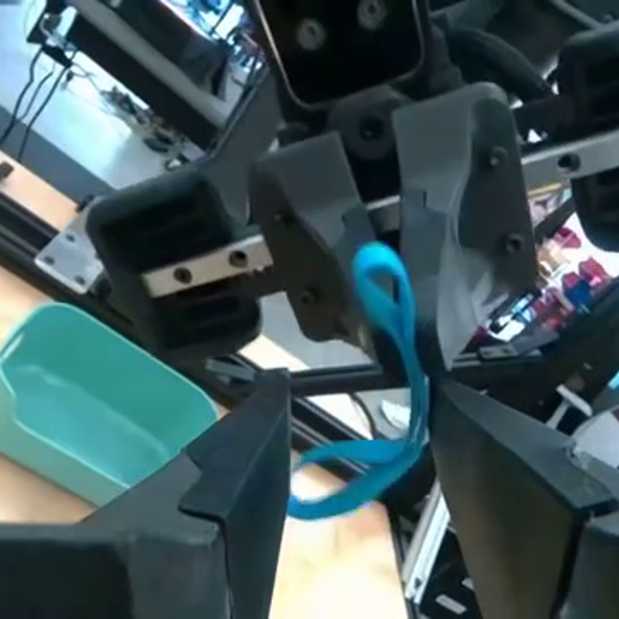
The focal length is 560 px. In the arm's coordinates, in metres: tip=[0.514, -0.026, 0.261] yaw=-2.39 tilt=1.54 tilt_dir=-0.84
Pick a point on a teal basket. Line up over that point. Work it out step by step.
Teal basket: at (88, 411)
Spot straight below the gripper: (357, 411)
Error right in the image ~ -0.027 m
Error up in the image ~ 0.267 m
Image right, in the arm's axes = (cos(yaw), sin(yaw)) = (cos(-2.39), sin(-2.39)) = (-0.731, -0.683)
Image up, in the arm's axes = (-sin(yaw), cos(yaw)) = (0.683, -0.731)
Move = error right * image right + error up * image up = -0.027 * (-0.731, -0.683) + 0.267 * (0.683, -0.731) = (0.202, -0.177) m
Target = tip + move = (0.514, -0.026) + (0.202, -0.177) = (0.716, -0.203) m
Distance to move = sqrt(0.202**2 + (-0.177)**2) = 0.269 m
Lined up already (within 0.02 m)? 0.269 >= 0.02, so no
